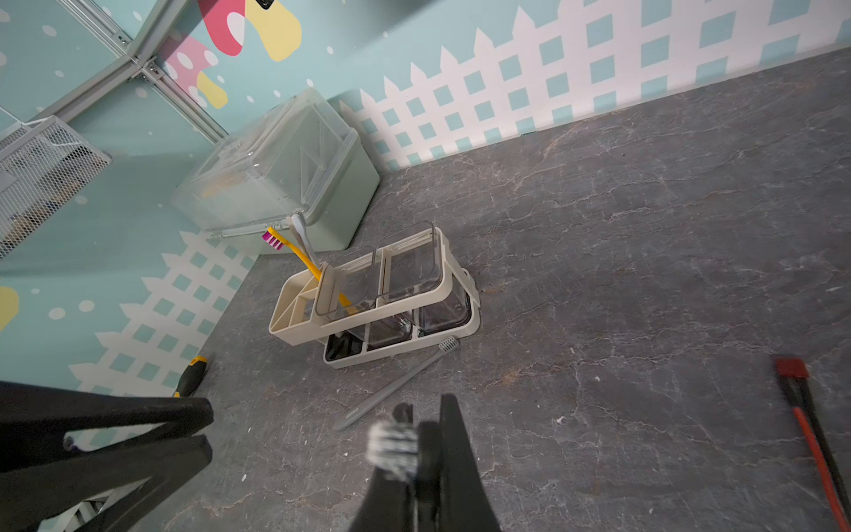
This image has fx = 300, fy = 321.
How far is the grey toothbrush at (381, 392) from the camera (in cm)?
36.9
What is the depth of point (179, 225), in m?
0.70
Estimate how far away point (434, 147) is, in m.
0.63
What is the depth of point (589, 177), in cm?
39.3
